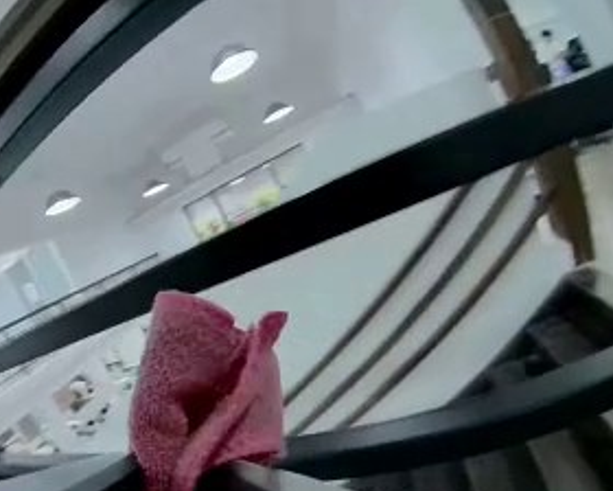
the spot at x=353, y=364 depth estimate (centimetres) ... 164.4
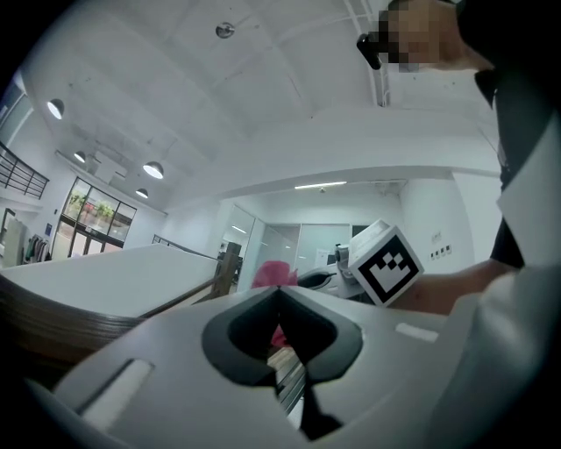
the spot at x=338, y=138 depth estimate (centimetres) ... 132.7
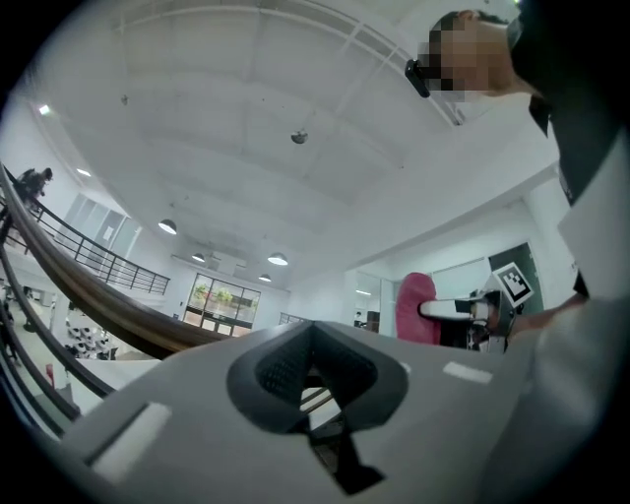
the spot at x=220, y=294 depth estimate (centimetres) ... 581.5
